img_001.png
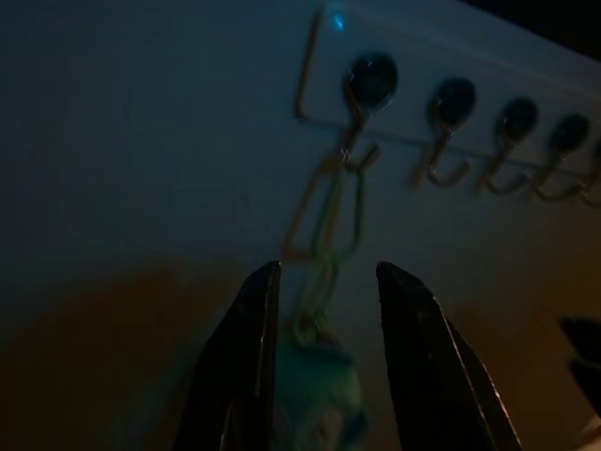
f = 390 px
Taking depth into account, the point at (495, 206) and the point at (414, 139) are 7.3 centimeters apart.
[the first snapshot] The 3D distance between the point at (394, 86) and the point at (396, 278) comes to 8.0 centimeters.
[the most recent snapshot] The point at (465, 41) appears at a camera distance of 14.8 centimeters.
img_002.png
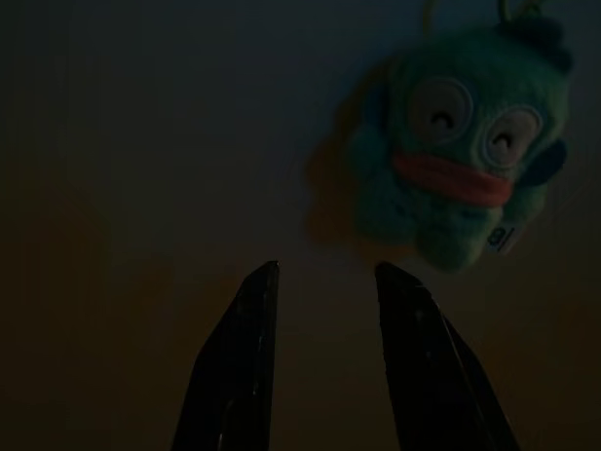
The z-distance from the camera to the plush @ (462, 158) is 14.9 centimeters.
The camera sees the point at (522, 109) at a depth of 14.0 centimeters.
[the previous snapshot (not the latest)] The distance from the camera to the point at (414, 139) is 15.8 centimeters.
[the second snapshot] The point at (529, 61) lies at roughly 14.0 centimeters from the camera.
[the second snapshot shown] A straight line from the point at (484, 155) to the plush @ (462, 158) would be 0.8 centimeters long.
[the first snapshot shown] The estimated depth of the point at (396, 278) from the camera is 9.5 centimeters.
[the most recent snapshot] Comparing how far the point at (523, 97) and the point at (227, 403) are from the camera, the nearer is the point at (227, 403).
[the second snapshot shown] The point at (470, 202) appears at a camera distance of 15.6 centimeters.
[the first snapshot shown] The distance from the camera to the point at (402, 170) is 16.3 centimeters.
